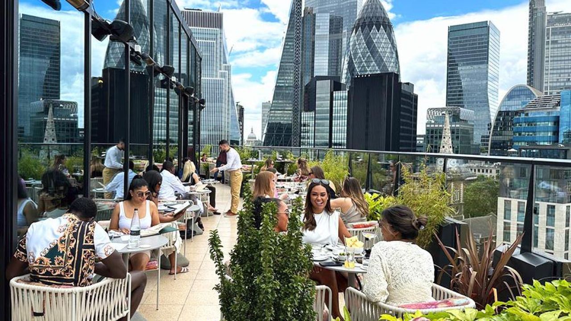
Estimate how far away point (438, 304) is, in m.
2.570
